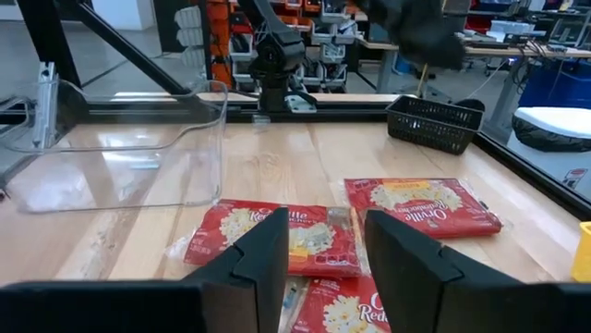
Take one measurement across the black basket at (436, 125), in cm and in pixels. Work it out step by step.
True size ≈ 13.9 cm
Opposite edges: (388, 115), (474, 133)
Apparent size = √((474 − 388)² + (133 − 115)²) = 88 px
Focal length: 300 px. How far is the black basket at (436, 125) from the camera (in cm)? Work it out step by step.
Distance from the camera = focal length × true size ÷ apparent size = 300 × 13.9 ÷ 88 = 47.4 cm
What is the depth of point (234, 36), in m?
2.111
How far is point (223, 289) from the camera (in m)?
0.041
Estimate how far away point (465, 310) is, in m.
0.051
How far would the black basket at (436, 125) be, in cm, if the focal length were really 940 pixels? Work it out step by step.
Distance from the camera = focal length × true size ÷ apparent size = 940 × 13.9 ÷ 88 = 148.5 cm
